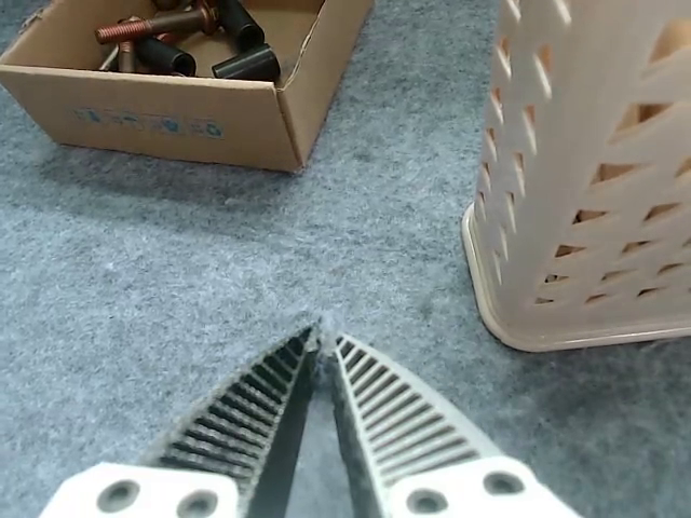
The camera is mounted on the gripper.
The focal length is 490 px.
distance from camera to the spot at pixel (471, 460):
83 mm
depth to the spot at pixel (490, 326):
182 mm
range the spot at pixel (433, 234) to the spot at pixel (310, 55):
97 mm
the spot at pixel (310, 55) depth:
219 mm
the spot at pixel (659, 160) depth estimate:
97 mm
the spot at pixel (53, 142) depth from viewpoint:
277 mm
